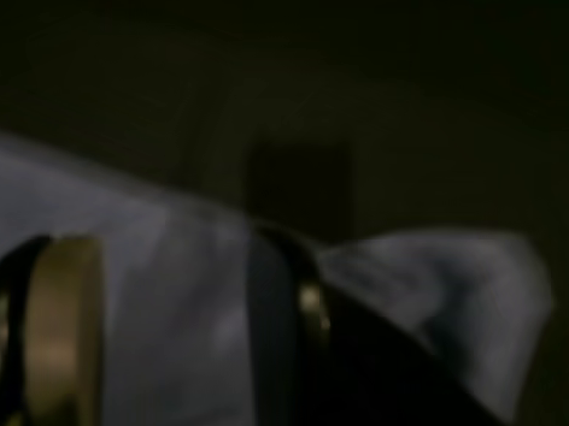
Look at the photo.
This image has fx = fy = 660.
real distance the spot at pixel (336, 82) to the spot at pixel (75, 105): 11.4 cm
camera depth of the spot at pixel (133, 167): 27.3 cm
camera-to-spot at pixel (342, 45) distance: 31.3 cm
